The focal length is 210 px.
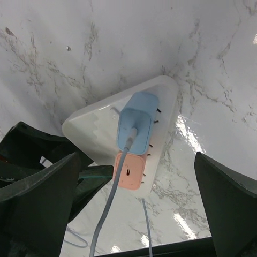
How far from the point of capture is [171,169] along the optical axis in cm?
26.4

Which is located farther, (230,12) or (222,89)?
(222,89)

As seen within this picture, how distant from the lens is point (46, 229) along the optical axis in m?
0.098

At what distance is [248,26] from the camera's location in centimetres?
17.0

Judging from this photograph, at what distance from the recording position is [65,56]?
0.260 meters

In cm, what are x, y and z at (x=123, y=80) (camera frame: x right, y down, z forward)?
(-0.6, -5.5, 24.1)

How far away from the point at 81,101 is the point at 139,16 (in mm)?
129

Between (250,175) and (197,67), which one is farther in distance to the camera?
(250,175)

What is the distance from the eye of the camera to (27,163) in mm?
253

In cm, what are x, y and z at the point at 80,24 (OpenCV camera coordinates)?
(-5.4, -11.5, 23.5)

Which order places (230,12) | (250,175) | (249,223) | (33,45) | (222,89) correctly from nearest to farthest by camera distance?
(249,223), (230,12), (222,89), (250,175), (33,45)

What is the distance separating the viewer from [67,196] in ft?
0.411

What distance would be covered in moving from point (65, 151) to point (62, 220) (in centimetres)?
16.4

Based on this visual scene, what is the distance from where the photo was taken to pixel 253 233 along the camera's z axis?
0.071 m

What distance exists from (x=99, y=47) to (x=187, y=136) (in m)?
0.140

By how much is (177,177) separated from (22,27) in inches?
10.77

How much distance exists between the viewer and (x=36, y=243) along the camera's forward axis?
0.291ft
